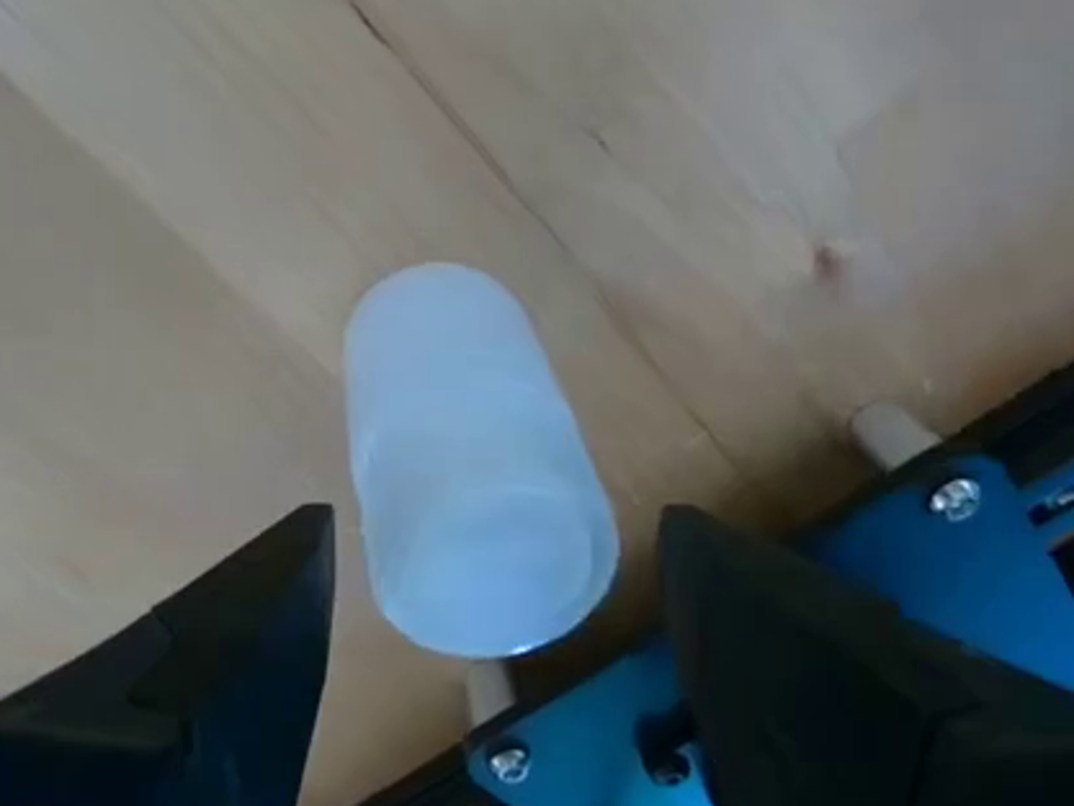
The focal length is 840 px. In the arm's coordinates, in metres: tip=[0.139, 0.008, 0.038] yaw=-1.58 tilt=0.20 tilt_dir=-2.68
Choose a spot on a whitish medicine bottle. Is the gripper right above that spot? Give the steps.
Whitish medicine bottle: at (464, 428)
Where the gripper would land: (503, 542)
Gap right in the image ~ -0.005 m
Gap up in the image ~ 0.013 m
Image right, in the arm's axes = (cos(yaw), sin(yaw)) = (cos(-1.58), sin(-1.58)) = (-0.009, -1.000)
Image up, in the arm's axes = (-sin(yaw), cos(yaw)) = (1.000, -0.009)
Move = gap right * image right + gap up * image up = -0.005 * (-0.009, -1.000) + 0.013 * (1.000, -0.009) = (0.013, 0.005) m
Goal = tip + move = (0.139, 0.008) + (0.013, 0.005) = (0.152, 0.013) m
Distance to move = sqrt(0.013**2 + 0.005**2) = 0.014 m
Lined up (within 0.02 m)? 0.014 < 0.02, so yes
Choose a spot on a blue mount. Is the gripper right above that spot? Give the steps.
Blue mount: at (1044, 580)
Where the gripper would land: (503, 542)
Gap right in the image ~ 0.117 m
Gap up in the image ~ -0.045 m
Image right, in the arm's axes = (cos(yaw), sin(yaw)) = (cos(-1.58), sin(-1.58)) = (-0.009, -1.000)
Image up, in the arm's axes = (-sin(yaw), cos(yaw)) = (1.000, -0.009)
Move = gap right * image right + gap up * image up = 0.117 * (-0.009, -1.000) + (-0.045) * (1.000, -0.009) = (-0.046, -0.117) m
Goal = tip + move = (0.139, 0.008) + (-0.046, -0.117) = (0.093, -0.109) m
Distance to move = sqrt((-0.046)**2 + (-0.117)**2) = 0.126 m
Lined up (within 0.02 m)? 0.126 >= 0.02, so no
